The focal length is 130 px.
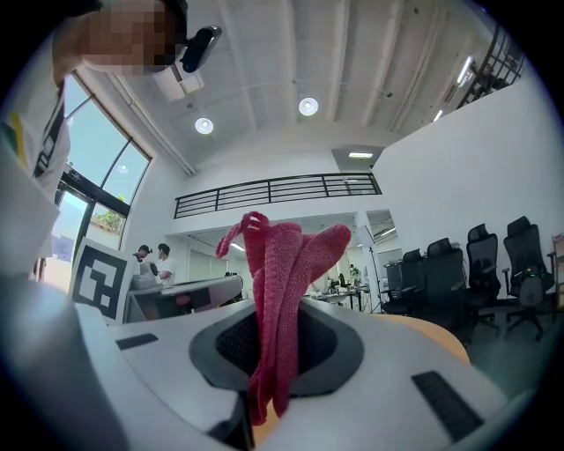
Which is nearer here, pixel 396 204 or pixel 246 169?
pixel 396 204

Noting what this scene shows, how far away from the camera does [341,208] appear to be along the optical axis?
9.606ft

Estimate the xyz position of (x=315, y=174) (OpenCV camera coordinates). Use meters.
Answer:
(0.979, -1.502, 3.399)

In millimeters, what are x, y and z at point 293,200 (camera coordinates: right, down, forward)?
(334, -705, 3091)

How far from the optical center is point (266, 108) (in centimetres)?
333.4

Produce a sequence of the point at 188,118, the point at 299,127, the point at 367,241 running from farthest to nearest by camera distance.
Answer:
the point at 299,127 → the point at 188,118 → the point at 367,241

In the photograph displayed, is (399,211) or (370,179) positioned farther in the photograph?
(370,179)

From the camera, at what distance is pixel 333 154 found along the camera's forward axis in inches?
163.65

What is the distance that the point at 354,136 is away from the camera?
367.3 centimetres

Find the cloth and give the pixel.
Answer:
(278,291)

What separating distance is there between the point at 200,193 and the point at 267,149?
241.3 cm

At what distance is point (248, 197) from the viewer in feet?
11.120

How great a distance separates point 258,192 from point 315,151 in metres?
2.228

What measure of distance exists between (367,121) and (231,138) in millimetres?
4887

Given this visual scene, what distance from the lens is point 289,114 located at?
3546 mm

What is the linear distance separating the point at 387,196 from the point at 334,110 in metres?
3.290

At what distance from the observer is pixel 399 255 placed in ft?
9.535

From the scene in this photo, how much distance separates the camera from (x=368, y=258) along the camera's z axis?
2525mm
